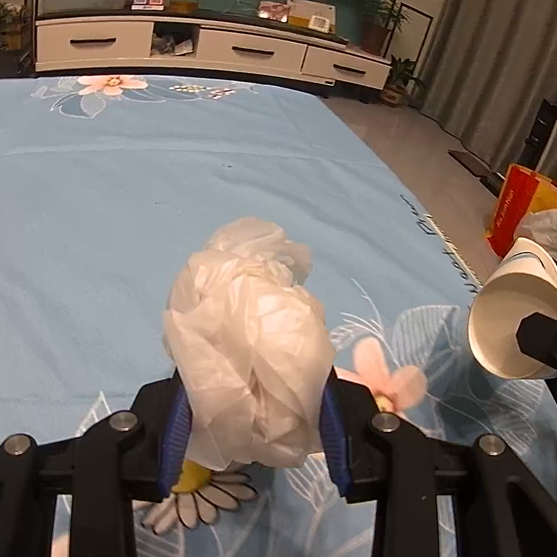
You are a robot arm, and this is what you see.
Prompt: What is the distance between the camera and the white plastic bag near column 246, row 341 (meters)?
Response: Close to 0.096 m.

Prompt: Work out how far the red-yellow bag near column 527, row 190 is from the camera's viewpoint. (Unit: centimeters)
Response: 101.6 cm, roughly.

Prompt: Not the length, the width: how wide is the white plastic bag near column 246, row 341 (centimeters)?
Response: 4.6 cm, roughly.

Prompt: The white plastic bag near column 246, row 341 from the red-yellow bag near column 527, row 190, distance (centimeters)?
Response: Roughly 139.1 cm in a straight line.

